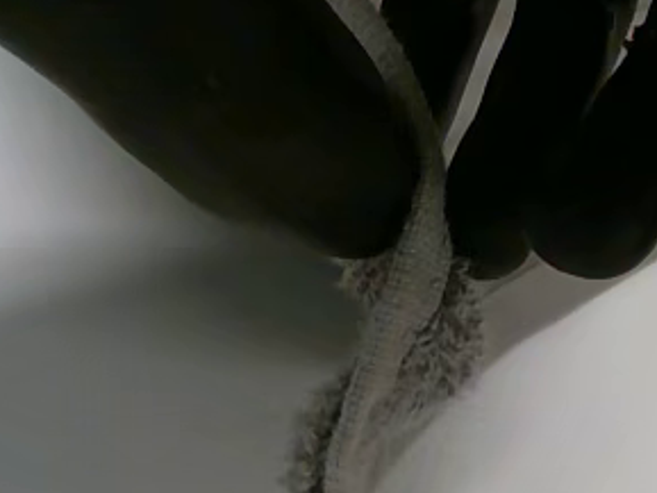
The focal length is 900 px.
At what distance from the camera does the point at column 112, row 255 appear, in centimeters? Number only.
21.3
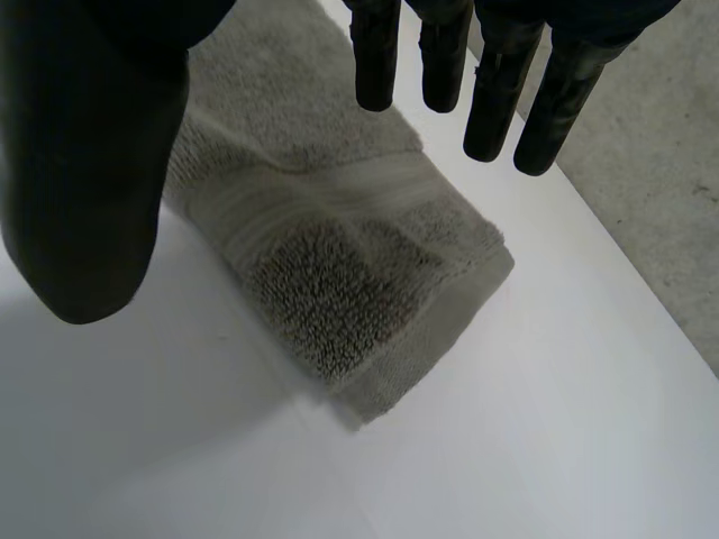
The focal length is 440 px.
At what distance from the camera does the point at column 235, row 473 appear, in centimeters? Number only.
15.3
